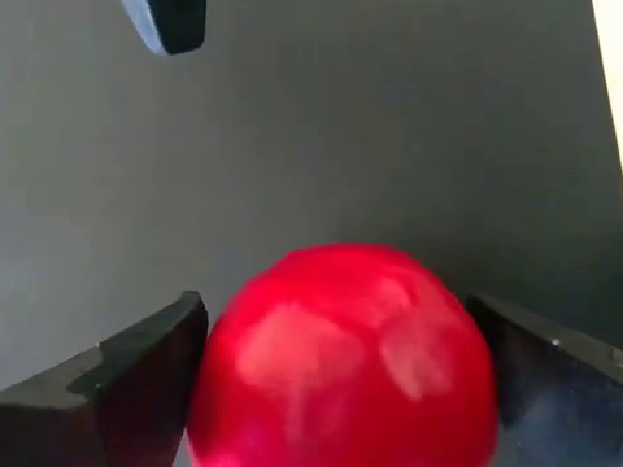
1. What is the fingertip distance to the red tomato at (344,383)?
The red tomato at (344,383) is 3.7 centimetres away.
